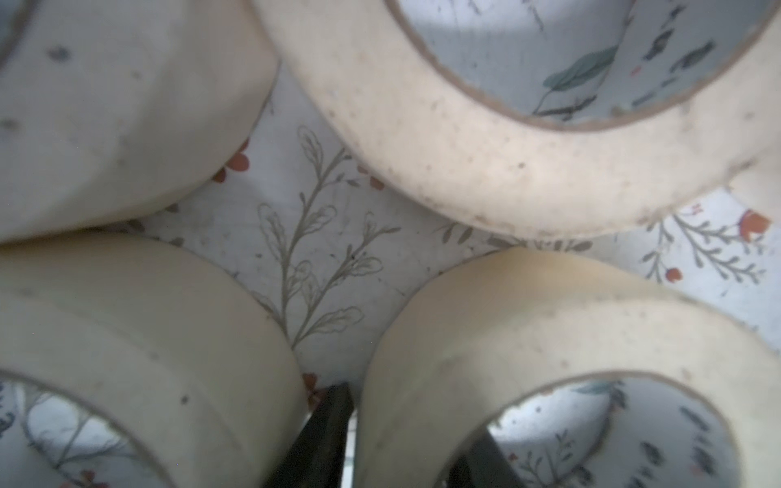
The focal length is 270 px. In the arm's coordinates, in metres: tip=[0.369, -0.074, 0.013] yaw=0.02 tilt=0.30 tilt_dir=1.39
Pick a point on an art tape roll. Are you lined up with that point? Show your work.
Art tape roll: pixel (110, 351)
Spot straight below the gripper: (389, 393)
Error right in the image ≈ -0.055 m
Error up in the image ≈ 0.038 m
Image right, in the arm's axes = (cos(yaw), sin(yaw)) = (cos(0.02), sin(0.02)) = (1.000, 0.020)
Image up, in the arm's axes = (-sin(yaw), cos(yaw)) = (-0.020, 1.000)
Move = error right × image right + error up × image up = -0.055 × (1.000, 0.020) + 0.038 × (-0.020, 1.000) = (-0.056, 0.037) m
New position = tip + move = (0.369, -0.074) + (-0.056, 0.037) = (0.313, -0.037) m
Length of the move = √((-0.056)² + 0.037²) = 0.067 m
Lined up (within 0.02 m)? 0.067 ≥ 0.02, so no
